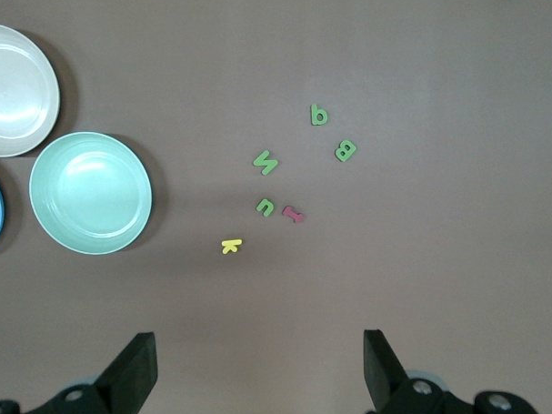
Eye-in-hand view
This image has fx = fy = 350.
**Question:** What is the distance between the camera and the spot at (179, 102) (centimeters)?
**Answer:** 56.2

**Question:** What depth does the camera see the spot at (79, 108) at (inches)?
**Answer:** 22.4

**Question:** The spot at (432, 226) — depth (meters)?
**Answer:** 0.577

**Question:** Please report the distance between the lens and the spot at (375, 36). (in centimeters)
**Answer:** 53.3

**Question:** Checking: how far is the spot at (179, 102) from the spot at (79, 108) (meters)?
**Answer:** 0.164

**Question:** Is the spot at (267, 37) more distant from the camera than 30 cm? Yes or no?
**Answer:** yes

